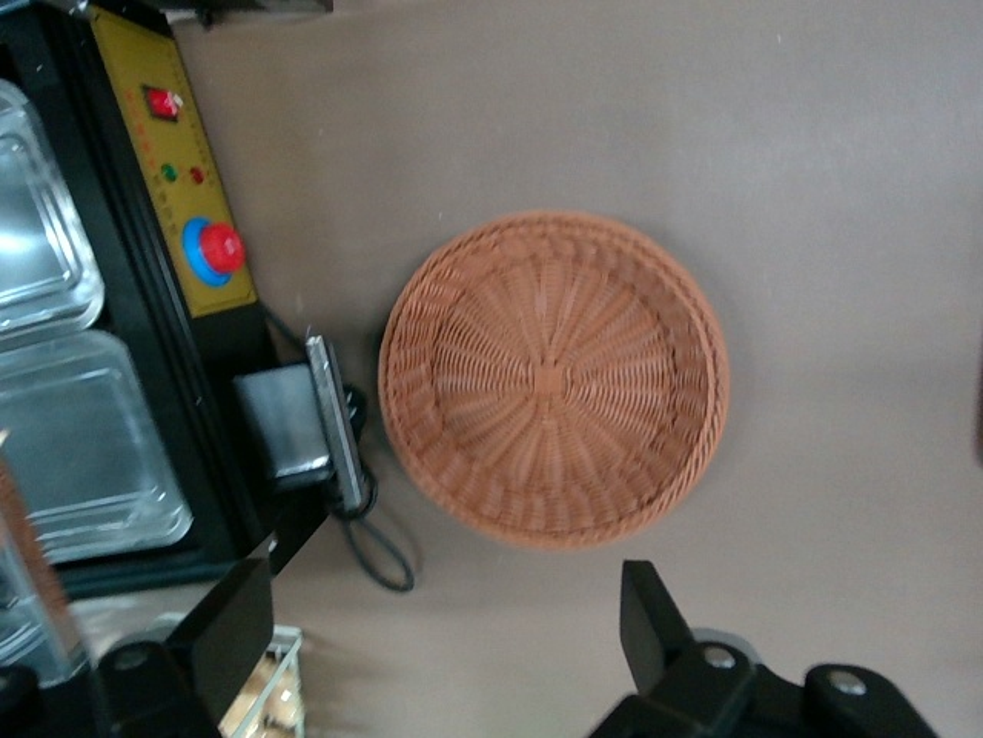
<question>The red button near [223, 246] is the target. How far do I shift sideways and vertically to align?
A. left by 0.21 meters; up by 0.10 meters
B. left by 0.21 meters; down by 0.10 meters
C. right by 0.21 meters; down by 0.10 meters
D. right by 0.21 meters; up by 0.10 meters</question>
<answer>A</answer>
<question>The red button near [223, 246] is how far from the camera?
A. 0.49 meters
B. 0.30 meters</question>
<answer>A</answer>
